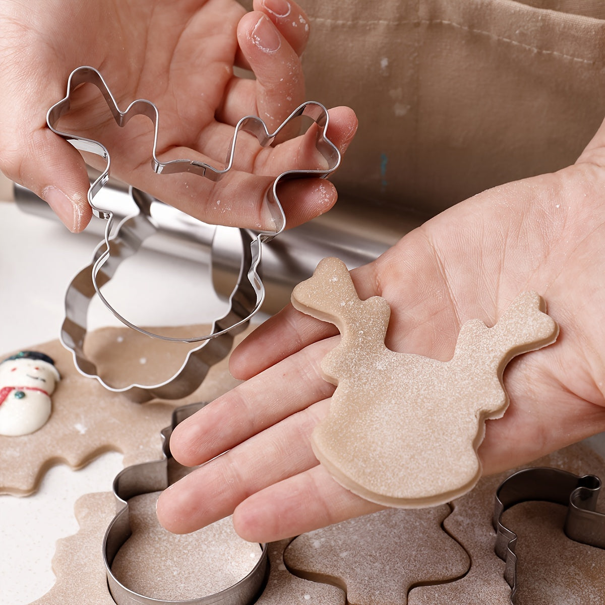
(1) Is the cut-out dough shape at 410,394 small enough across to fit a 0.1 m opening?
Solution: Yep
